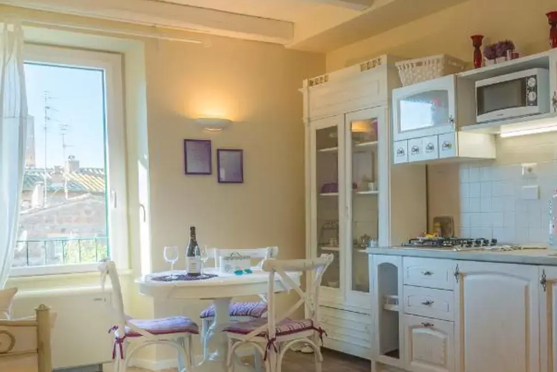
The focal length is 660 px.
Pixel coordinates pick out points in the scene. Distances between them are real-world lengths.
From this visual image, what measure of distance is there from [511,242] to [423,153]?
81cm

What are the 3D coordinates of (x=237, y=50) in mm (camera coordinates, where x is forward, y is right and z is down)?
(5620, -294, -1104)

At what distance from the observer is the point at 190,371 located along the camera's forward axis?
4.02 meters

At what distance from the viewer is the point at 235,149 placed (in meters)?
5.56

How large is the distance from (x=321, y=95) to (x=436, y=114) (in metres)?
1.31

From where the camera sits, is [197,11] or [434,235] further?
[197,11]

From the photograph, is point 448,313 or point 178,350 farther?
point 178,350

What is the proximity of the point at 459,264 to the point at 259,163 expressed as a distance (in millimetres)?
2475

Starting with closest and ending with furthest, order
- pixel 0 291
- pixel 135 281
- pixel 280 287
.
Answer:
1. pixel 0 291
2. pixel 280 287
3. pixel 135 281

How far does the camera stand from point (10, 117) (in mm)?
4834

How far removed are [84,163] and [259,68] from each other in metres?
1.56

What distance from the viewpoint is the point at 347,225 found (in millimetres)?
4943

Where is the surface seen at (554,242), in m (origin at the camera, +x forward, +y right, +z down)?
(3.55, 1.59, 0.33)

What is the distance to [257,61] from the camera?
568 centimetres

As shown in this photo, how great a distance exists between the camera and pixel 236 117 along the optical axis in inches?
221

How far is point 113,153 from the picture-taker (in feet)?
18.1

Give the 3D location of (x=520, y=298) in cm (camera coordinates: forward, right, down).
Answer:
(314, 122, 57)

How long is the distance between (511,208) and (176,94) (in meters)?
2.75

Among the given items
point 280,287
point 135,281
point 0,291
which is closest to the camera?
point 0,291

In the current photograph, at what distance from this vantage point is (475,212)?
4238mm

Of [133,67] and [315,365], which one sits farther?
[133,67]

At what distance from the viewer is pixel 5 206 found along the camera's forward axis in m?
4.81

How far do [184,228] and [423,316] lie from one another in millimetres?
2223
